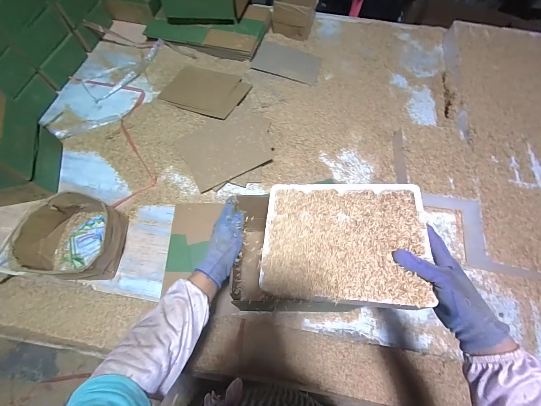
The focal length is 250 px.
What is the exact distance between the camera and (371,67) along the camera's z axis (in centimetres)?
95.4

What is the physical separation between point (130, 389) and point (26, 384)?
4.455 ft

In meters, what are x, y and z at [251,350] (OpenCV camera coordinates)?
(-0.048, 0.366, 0.626)

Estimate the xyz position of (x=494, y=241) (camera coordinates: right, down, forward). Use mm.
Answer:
(555, 95, 621)

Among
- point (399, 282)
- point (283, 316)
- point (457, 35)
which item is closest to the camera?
point (399, 282)

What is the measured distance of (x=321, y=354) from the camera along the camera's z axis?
2.133 feet

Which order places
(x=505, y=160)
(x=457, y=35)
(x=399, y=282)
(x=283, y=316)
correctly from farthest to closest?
(x=457, y=35)
(x=505, y=160)
(x=283, y=316)
(x=399, y=282)

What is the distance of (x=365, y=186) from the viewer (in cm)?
42.9

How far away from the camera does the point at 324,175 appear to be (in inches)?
29.68

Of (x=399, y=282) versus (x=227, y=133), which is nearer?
(x=399, y=282)

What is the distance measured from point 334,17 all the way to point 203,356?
4.458ft

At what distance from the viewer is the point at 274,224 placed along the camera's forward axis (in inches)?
16.32

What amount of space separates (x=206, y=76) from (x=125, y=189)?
1.502 feet

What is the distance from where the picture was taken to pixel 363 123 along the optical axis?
84.7 centimetres

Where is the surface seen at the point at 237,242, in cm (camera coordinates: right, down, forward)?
(-5.6, 6.6, 42.5)

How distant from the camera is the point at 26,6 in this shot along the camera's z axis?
69.9cm

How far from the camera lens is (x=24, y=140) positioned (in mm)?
614

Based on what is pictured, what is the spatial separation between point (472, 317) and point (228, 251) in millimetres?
332

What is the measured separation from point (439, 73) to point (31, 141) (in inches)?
52.25

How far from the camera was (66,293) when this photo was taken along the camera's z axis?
2.198 ft

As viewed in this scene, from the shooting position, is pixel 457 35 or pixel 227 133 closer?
pixel 227 133

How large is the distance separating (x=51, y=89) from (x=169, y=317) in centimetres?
90.6

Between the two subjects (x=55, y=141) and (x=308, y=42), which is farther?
(x=308, y=42)
